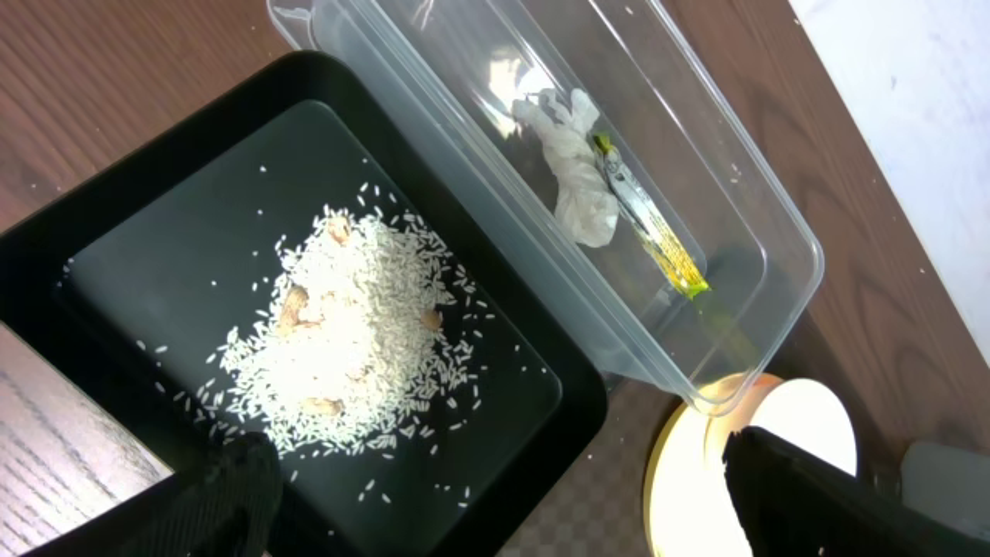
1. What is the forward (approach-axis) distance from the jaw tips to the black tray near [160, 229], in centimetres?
About 17.1 centimetres
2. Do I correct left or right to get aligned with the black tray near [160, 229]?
Left
